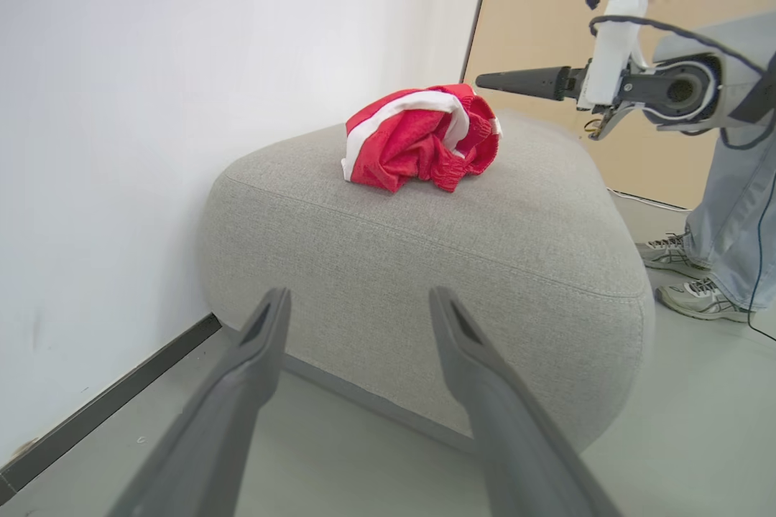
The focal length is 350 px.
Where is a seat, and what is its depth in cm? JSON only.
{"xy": [481, 245], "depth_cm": 34.8}
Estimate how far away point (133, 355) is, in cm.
50.2
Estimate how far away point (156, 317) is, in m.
0.519
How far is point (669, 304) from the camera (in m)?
0.906
